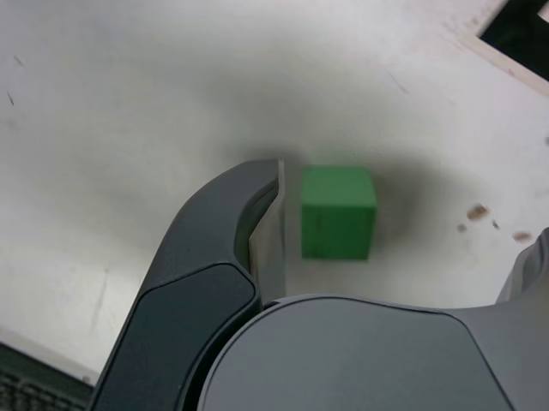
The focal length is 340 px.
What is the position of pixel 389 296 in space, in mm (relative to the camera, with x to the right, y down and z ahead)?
(93, 72, 263)

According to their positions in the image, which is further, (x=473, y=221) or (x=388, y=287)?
(x=388, y=287)

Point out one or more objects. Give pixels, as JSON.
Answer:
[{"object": "green cube", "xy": [338, 212]}]

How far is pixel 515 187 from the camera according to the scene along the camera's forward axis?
7.84 inches

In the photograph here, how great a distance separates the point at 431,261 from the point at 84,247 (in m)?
0.26

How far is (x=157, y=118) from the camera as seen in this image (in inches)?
7.45

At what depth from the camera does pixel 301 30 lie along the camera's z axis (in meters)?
0.16

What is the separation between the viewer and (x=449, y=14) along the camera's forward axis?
0.15 m

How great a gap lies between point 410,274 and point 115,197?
0.22m

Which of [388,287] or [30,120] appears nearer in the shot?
[30,120]

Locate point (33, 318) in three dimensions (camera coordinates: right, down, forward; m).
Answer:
(-0.231, 0.110, 0.321)

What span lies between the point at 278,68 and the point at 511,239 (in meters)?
0.19

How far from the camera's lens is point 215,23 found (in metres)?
0.16

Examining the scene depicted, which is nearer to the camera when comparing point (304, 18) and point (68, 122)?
point (304, 18)

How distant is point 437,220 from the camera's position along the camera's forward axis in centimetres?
21.5

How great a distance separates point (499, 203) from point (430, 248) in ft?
0.17

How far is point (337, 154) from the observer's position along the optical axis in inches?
7.49

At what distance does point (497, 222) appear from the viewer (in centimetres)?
21.3
